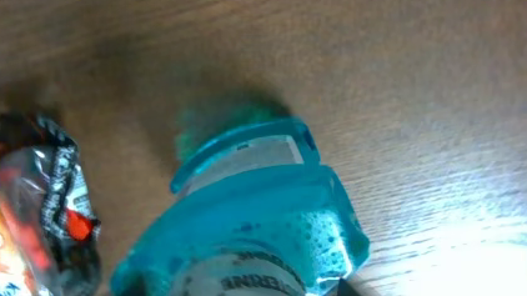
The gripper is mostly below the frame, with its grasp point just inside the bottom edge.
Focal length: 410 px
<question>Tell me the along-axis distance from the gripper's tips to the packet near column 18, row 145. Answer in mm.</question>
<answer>Still 125 mm.</answer>
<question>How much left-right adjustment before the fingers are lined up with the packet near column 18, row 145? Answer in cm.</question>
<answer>Roughly 11.9 cm left.</answer>
